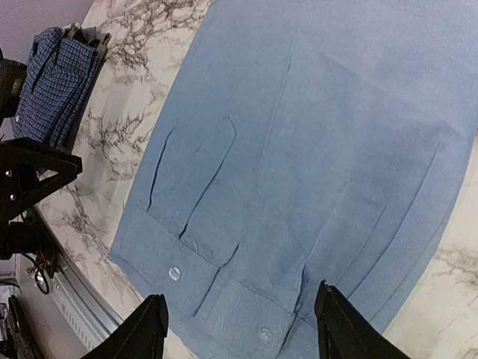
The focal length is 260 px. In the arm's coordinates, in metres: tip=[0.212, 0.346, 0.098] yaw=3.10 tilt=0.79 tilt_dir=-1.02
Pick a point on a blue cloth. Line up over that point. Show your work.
Blue cloth: at (304, 162)
Spot straight below the gripper: (295, 270)
Error right in the picture ≈ 0.009 m
Error up in the picture ≈ 0.074 m
Picture right, in the arm's axes = (cos(yaw), sin(yaw)) = (cos(3.10), sin(3.10)) = (-0.999, 0.042)
Picture up, in the arm's axes = (-sin(yaw), cos(yaw)) = (-0.042, -0.999)
Move = error right * picture right + error up * picture up = 0.009 * (-0.999, 0.042) + 0.074 * (-0.042, -0.999) = (-0.012, -0.074) m
Goal = tip + move = (0.212, 0.346) + (-0.012, -0.074) = (0.200, 0.272) m
Distance to move = sqrt((-0.012)^2 + (-0.074)^2) = 0.075 m
Lined up already (within 0.02 m)? 0.075 >= 0.02, so no
